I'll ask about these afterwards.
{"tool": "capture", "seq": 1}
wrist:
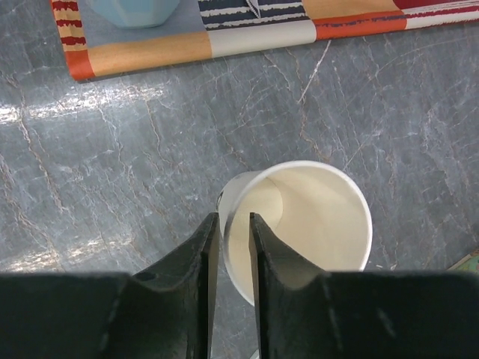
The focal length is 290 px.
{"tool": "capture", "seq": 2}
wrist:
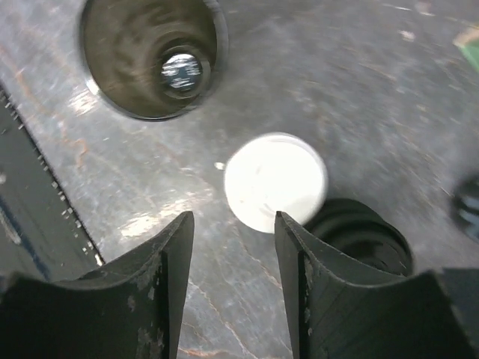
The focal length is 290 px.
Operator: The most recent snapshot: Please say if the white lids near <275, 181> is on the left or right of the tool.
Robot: right
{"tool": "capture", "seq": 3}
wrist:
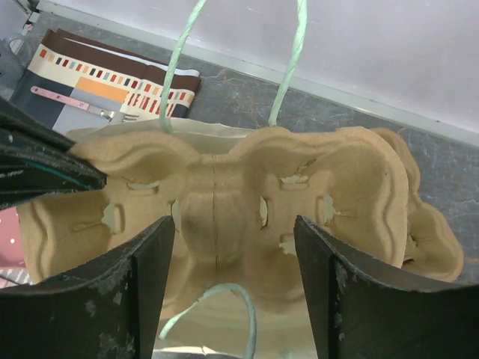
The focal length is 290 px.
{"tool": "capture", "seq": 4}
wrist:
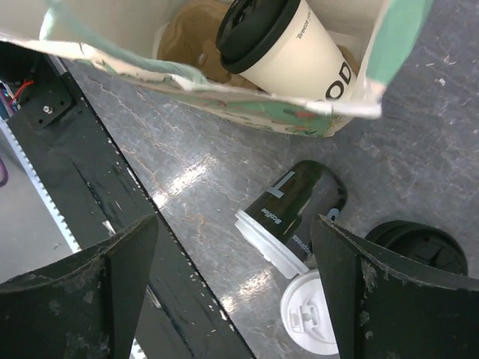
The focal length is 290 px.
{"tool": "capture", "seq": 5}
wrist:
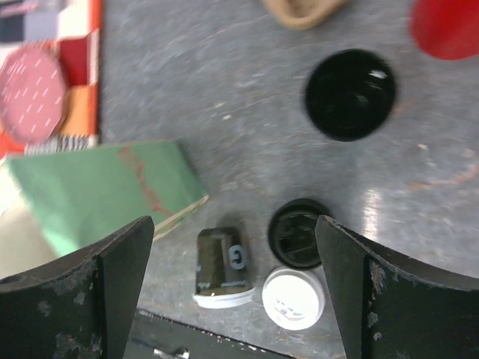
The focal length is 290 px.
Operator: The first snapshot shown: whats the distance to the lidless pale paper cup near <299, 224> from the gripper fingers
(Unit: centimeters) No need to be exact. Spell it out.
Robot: nine centimetres
